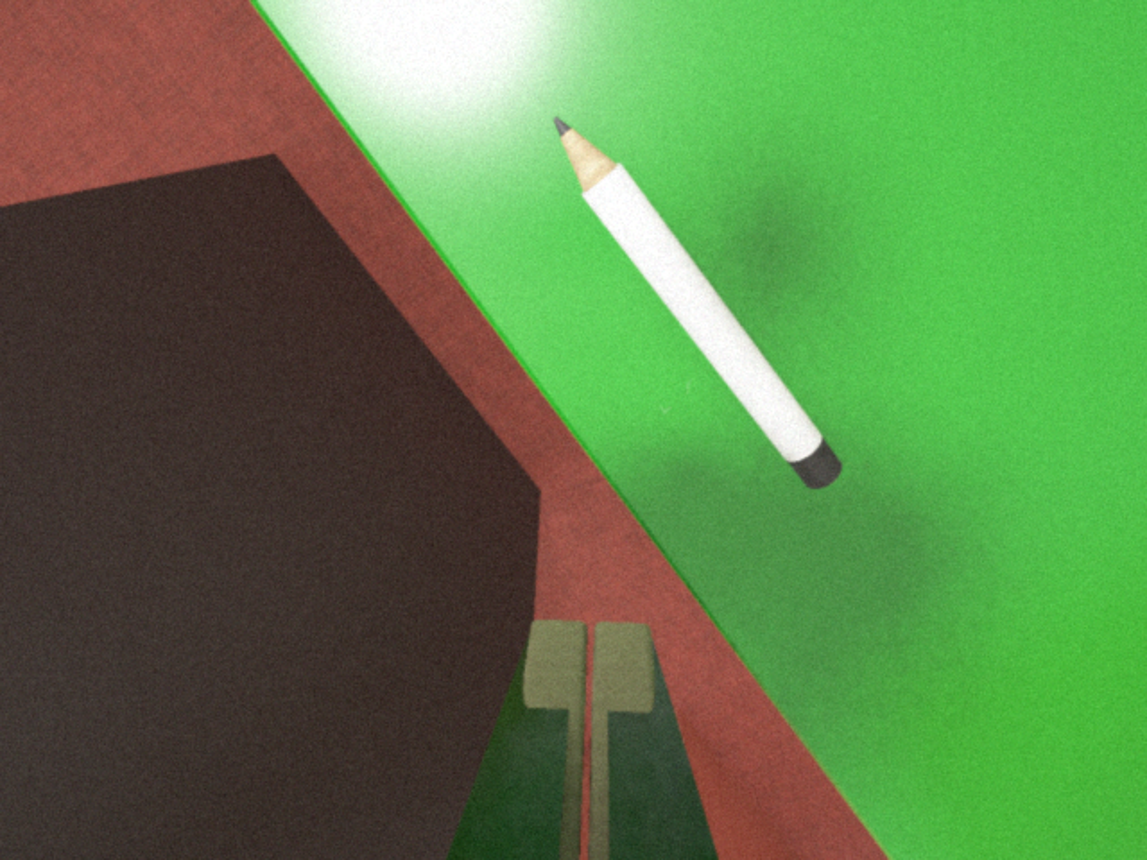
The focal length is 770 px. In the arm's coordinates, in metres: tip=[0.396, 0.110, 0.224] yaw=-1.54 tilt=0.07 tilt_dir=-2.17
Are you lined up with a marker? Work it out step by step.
Marker: pixel (699, 309)
Going straight down, the gripper lands at: (574, 339)
Gap right in the picture ≈ 0.032 m
Gap up in the picture ≈ 0.013 m
Picture right, in the arm's axes = (cos(yaw), sin(yaw)) = (cos(-1.54), sin(-1.54)) = (0.031, -1.000)
Picture up, in the arm's axes = (-sin(yaw), cos(yaw)) = (1.000, 0.031)
Move = gap right * picture right + gap up * picture up = 0.032 * (0.031, -1.000) + 0.013 * (1.000, 0.031) = (0.014, -0.032) m
Target = tip + move = (0.396, 0.110) + (0.014, -0.032) = (0.410, 0.078) m
Distance to move = sqrt(0.014^2 + (-0.032)^2) = 0.035 m
Lined up (within 0.02 m)? 0.035 >= 0.02, so no
